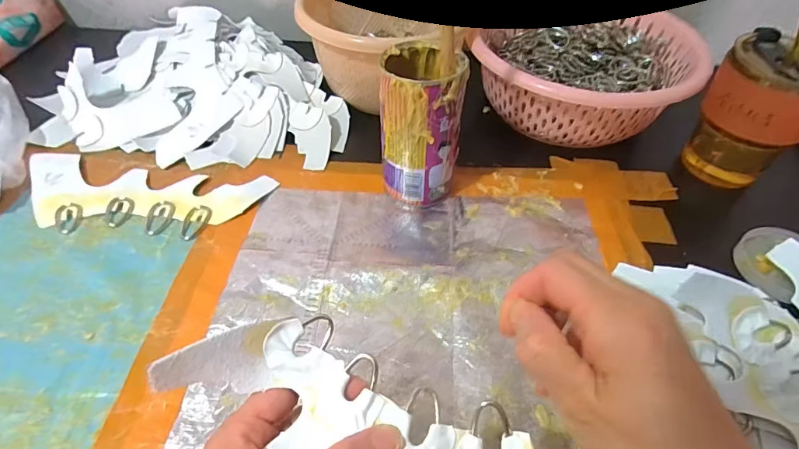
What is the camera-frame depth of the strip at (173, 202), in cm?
38.5
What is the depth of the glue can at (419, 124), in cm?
36.2
